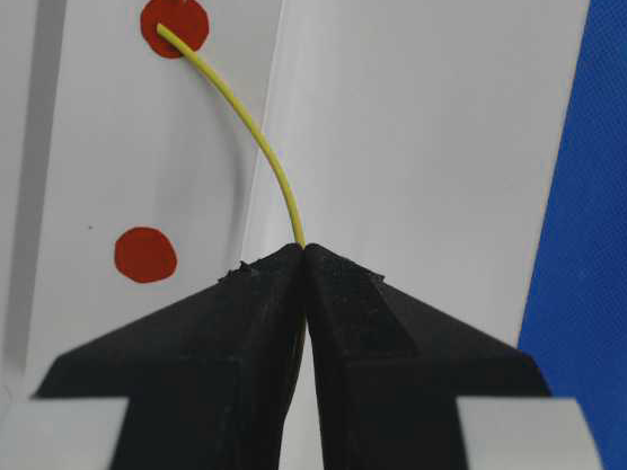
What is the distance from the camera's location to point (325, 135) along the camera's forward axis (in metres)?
0.211

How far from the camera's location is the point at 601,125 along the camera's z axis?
22.0 centimetres

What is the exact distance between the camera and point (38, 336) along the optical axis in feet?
0.638

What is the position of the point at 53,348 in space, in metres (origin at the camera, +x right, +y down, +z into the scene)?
(-0.072, 0.031, 0.195)

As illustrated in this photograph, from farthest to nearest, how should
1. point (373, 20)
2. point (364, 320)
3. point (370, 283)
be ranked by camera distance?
point (373, 20) > point (370, 283) > point (364, 320)

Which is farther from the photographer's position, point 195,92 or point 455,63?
point 455,63

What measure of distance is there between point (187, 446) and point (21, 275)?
16.2 cm

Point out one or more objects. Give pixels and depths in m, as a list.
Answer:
- solder [248,129]: 0.181 m

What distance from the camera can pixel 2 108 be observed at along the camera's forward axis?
0.199 m

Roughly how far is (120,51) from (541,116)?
12.2 cm

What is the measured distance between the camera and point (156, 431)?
66 mm

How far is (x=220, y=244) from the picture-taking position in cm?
19.3

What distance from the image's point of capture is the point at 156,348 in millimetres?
79

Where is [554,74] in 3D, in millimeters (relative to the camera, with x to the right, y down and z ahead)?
(71, -47, 212)

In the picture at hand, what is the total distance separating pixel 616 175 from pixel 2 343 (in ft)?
0.632

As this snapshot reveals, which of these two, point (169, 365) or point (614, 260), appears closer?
point (169, 365)

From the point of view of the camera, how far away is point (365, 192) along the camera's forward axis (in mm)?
215

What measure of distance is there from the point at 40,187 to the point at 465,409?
166 millimetres
